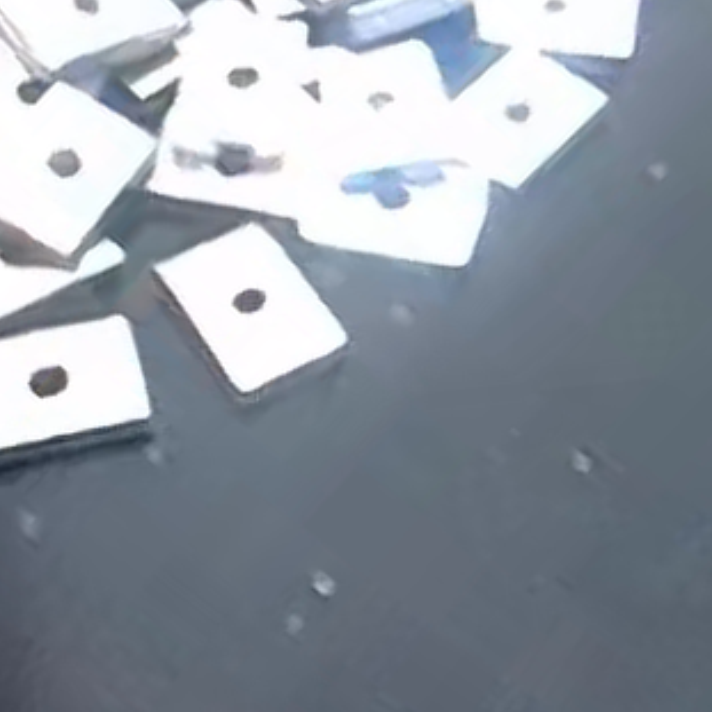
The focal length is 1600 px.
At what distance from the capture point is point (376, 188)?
267mm

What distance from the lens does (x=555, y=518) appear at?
23.8 cm

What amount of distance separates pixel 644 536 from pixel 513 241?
5.7cm

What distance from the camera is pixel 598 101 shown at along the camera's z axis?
283 millimetres

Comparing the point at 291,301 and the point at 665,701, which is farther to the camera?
the point at 291,301

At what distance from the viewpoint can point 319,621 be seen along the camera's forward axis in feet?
0.75

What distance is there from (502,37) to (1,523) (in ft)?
0.41

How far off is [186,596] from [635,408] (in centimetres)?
7.5

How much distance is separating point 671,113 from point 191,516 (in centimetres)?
11.3

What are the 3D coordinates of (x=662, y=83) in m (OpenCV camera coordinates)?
(0.054, -0.048, 0.287)

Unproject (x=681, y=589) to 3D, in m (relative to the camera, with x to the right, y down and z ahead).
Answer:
(0.048, 0.034, 0.231)

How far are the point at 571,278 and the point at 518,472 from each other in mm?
38

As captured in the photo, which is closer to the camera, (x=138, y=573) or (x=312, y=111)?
(x=138, y=573)

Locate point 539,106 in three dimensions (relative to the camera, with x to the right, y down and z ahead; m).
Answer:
(0.031, -0.042, 0.280)

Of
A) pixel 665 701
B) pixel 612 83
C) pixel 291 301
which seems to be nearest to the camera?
pixel 665 701

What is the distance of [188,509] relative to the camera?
239 millimetres

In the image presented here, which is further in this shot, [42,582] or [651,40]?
[651,40]

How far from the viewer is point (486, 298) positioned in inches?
10.26

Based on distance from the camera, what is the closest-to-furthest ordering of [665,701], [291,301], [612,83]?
[665,701]
[291,301]
[612,83]

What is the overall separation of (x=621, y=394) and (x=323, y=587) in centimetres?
5.7

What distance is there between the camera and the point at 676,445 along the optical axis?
24.5 cm

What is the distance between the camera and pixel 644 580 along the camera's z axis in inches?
9.16

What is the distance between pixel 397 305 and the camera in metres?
0.26
